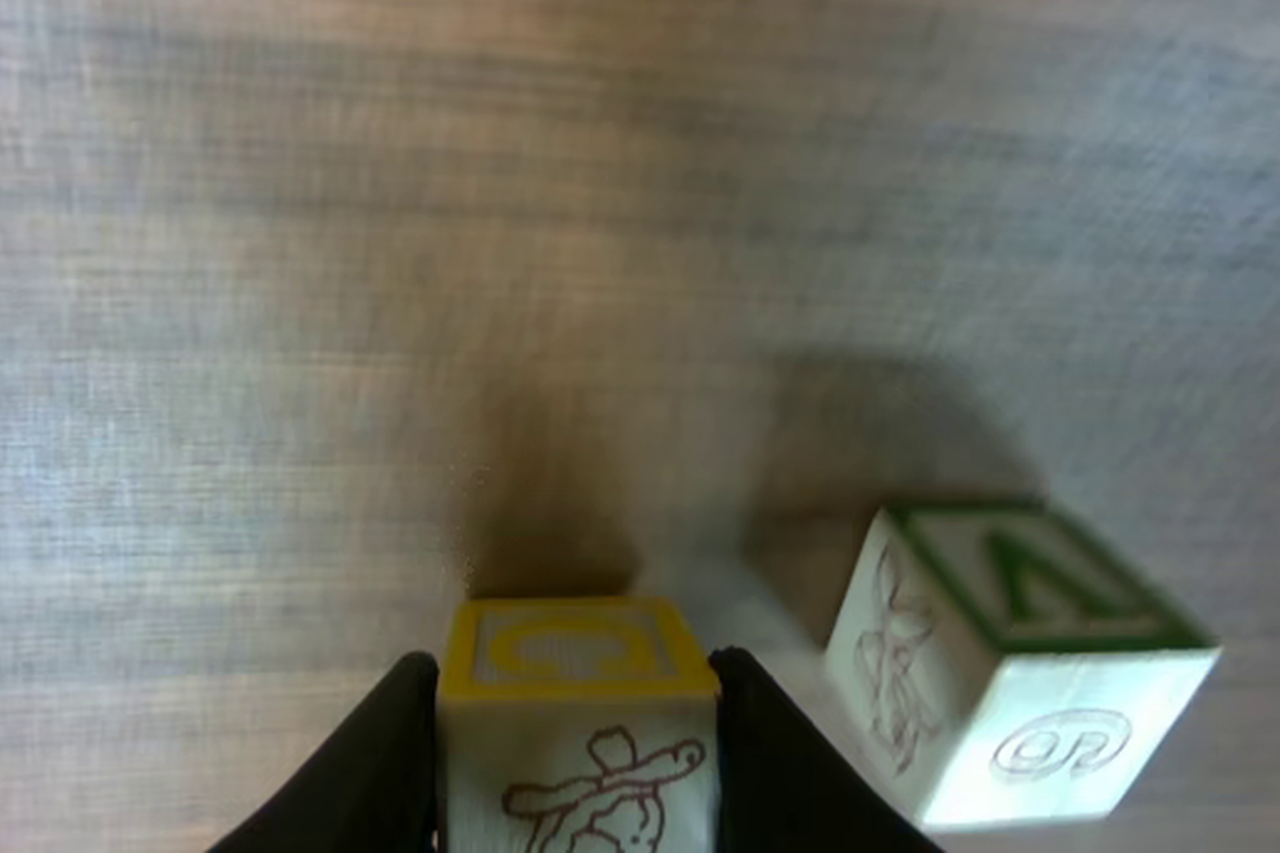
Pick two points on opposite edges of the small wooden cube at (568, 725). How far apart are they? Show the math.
True span: about 2.8 cm
Edges: (441, 725), (715, 725)
Apparent span = 715 - 441 = 274 px
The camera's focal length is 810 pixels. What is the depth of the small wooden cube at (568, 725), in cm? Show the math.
Depth = focal length * true span / apparent span = 810 * 2.8 / 274 = 8.3 cm
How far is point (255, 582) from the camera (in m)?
0.104
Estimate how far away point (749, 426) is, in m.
0.103
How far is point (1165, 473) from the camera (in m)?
0.117
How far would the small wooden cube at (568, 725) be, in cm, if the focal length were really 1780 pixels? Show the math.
Depth = focal length * true span / apparent span = 1780 * 2.8 / 274 = 18.2 cm
